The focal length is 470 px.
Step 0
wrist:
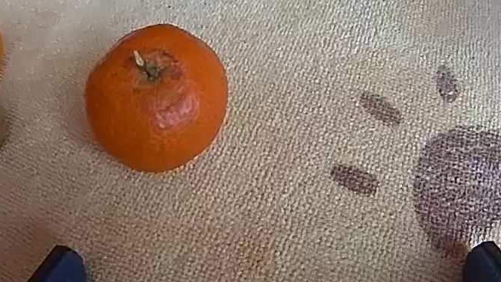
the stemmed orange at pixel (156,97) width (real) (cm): 4
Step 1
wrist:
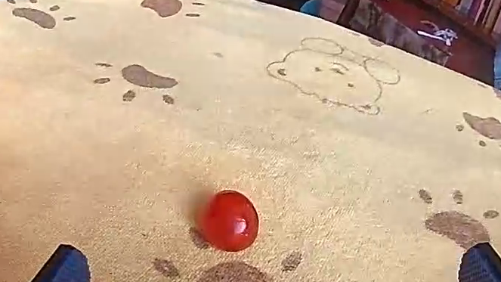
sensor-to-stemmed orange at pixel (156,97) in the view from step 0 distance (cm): 11
